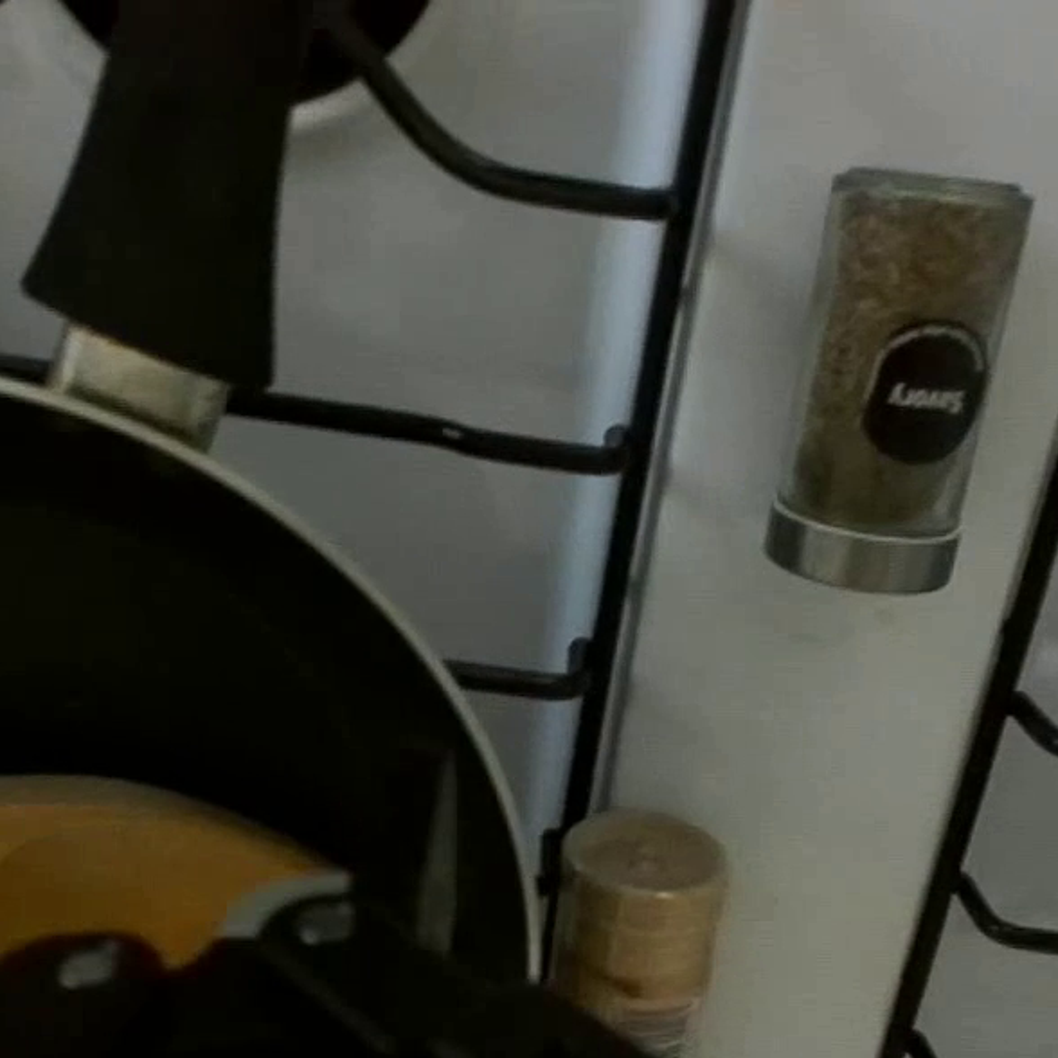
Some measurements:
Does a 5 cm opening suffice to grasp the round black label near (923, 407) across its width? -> yes
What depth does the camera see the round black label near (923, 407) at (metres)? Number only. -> 0.291
